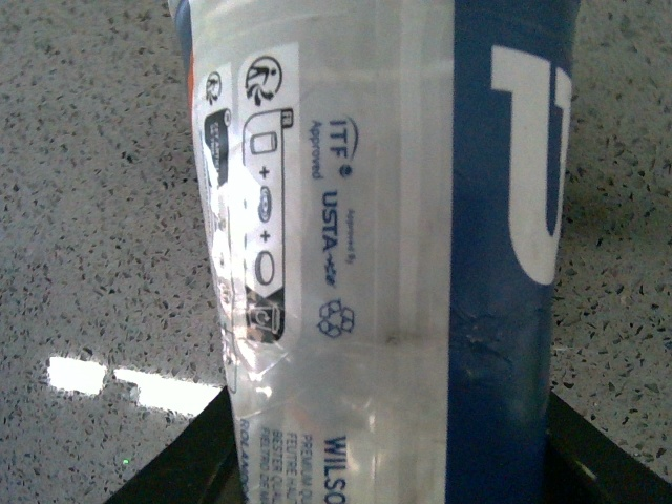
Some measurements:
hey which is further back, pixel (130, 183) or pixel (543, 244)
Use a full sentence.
Out of pixel (130, 183) and pixel (543, 244), the one further from the camera is pixel (130, 183).
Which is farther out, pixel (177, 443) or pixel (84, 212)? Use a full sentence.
Depth comparison of pixel (177, 443) and pixel (84, 212): the farther is pixel (84, 212).
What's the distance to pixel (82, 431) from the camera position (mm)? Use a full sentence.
The range from the camera to pixel (82, 431) is 159 millimeters.
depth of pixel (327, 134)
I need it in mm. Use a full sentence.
Pixel (327, 134) sits 58 millimeters from the camera.
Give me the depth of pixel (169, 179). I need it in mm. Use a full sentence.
The distance between the camera and pixel (169, 179) comes out to 139 millimeters.
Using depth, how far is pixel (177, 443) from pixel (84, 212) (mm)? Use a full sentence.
The vector from pixel (177, 443) to pixel (84, 212) has a length of 112 millimeters.
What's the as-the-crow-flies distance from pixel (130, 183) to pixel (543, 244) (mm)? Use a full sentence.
The distance separating pixel (130, 183) and pixel (543, 244) is roughly 131 millimeters.
